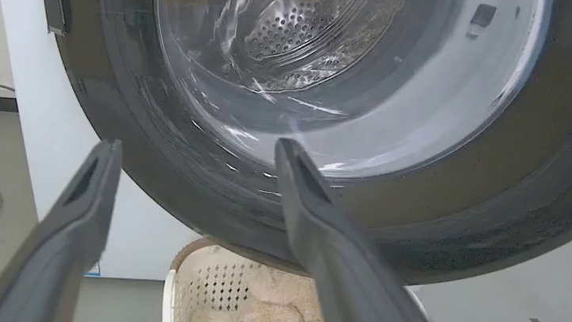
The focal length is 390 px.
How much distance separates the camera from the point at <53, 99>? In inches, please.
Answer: 15.6 inches
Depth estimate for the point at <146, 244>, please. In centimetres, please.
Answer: 55.9 centimetres
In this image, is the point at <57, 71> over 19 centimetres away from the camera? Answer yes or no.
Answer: yes
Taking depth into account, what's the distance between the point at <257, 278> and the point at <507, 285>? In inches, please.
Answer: 21.4 inches
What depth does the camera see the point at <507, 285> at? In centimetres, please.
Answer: 83.3 centimetres
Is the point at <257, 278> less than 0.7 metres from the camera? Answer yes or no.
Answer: yes
